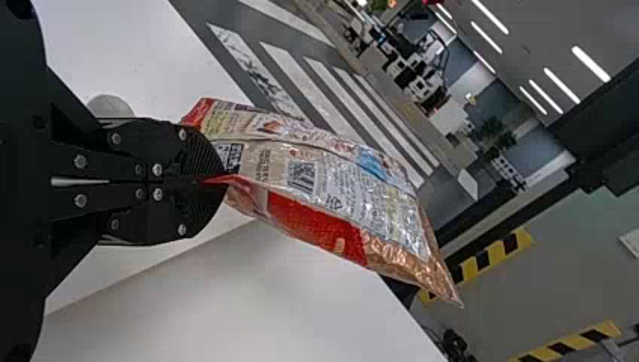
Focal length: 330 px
Is pixel (473, 315) at less than 5 m from the camera?
Answer:
Yes.
Estimate the distance from the camera to pixel (513, 338). [meters] Use a full sentence.
Answer:
The estimated depth of pixel (513, 338) from the camera is 2.0 m.
Camera-to-pixel (356, 296) range in meters? Tell me briefly.
Answer:
Pixel (356, 296) has a depth from the camera of 0.5 m.
